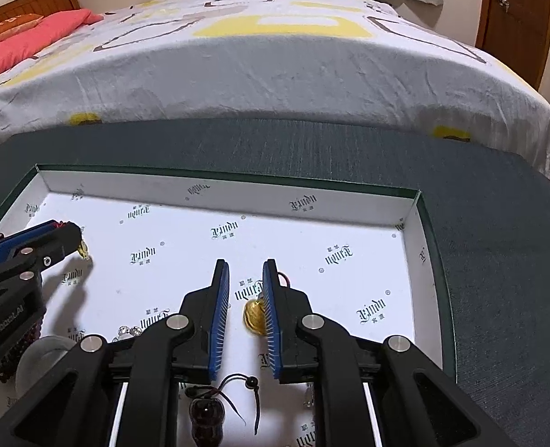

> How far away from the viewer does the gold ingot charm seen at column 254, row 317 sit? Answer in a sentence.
The z-distance from the camera to the gold ingot charm seen at column 254, row 317 is 0.146 metres.
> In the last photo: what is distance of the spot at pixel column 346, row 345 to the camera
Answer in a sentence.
From the look of it, the spot at pixel column 346, row 345 is 0.072 metres from the camera.
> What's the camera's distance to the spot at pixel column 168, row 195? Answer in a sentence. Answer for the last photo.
The camera sees the spot at pixel column 168, row 195 at a depth of 0.195 metres.
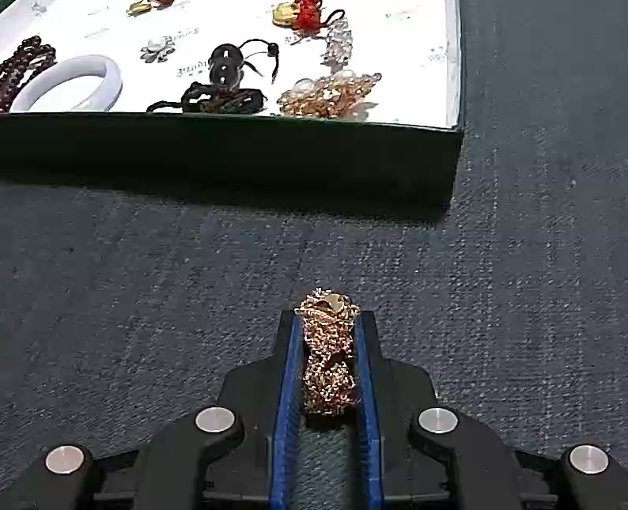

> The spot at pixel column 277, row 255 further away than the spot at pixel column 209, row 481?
Yes
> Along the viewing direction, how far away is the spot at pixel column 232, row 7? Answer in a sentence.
The picture puts the spot at pixel column 232, row 7 at a depth of 0.275 metres.
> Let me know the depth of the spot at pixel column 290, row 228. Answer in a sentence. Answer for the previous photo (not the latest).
From the lens, the spot at pixel column 290, row 228 is about 0.189 metres away.
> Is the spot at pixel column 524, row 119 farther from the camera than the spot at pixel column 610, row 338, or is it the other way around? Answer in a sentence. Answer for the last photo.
Of the two, the spot at pixel column 524, row 119 and the spot at pixel column 610, row 338, the farther is the spot at pixel column 524, row 119.
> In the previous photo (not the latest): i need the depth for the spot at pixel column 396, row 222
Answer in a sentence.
Seen from the camera, the spot at pixel column 396, row 222 lies at a depth of 0.184 metres.
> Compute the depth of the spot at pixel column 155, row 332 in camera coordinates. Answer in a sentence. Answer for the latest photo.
The camera's distance to the spot at pixel column 155, row 332 comes out to 0.151 metres.
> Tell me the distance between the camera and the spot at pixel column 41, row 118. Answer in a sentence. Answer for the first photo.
The camera sees the spot at pixel column 41, row 118 at a depth of 0.363 metres.
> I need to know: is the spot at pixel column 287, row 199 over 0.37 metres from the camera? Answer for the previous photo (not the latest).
No
